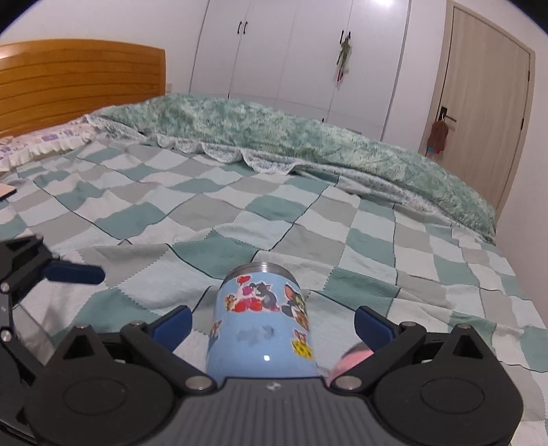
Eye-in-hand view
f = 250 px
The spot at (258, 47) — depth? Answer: 159.0 cm
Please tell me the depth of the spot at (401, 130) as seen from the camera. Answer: 157.7 cm
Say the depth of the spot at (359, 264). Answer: 38.5 cm
